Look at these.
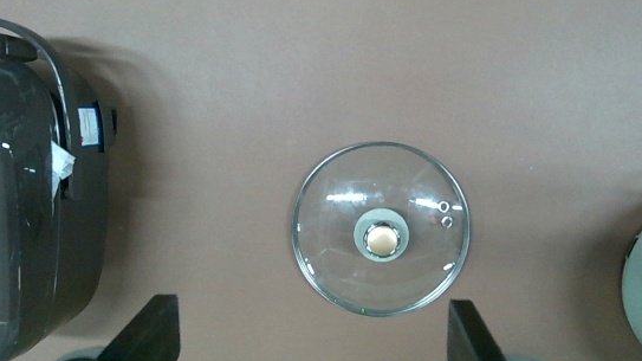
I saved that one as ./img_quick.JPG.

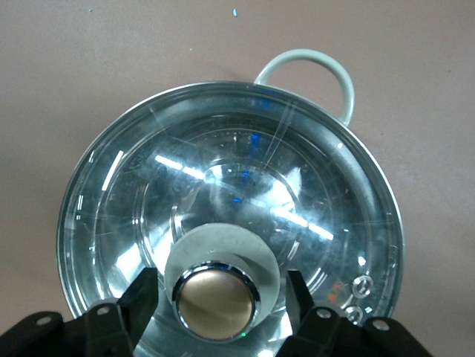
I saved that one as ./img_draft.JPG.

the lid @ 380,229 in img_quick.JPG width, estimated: 0.24 meters
